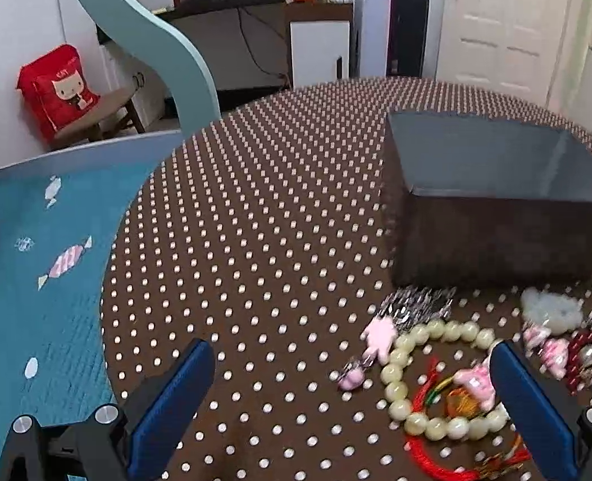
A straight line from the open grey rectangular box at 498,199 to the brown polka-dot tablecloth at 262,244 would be 5.7 inches long.
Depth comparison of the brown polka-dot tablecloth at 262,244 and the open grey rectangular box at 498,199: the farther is the brown polka-dot tablecloth.
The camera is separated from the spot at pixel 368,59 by 60.4 inches.
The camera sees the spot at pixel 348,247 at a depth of 8.6 inches.
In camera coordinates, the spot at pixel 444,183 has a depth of 5.6 inches.
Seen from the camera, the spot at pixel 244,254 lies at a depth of 8.6 inches.
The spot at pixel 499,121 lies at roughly 7.6 inches from the camera.
